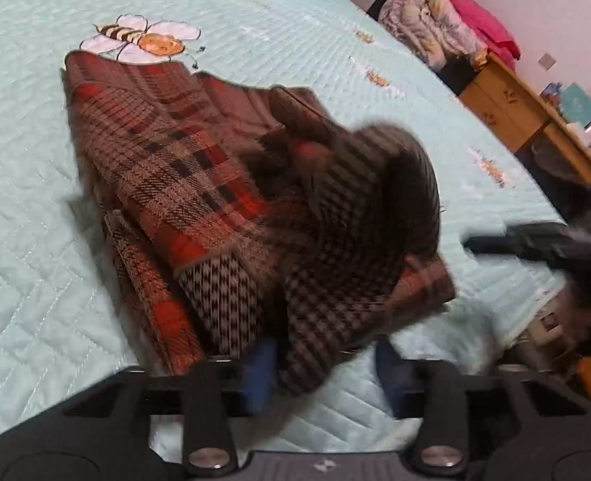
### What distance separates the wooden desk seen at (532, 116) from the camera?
153.2 cm

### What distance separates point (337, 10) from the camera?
117.3 cm

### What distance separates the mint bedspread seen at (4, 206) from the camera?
19.8 cm

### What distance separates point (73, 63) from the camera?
29.5 cm

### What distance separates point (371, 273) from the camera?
19.4 cm

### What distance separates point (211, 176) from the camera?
23.2 cm

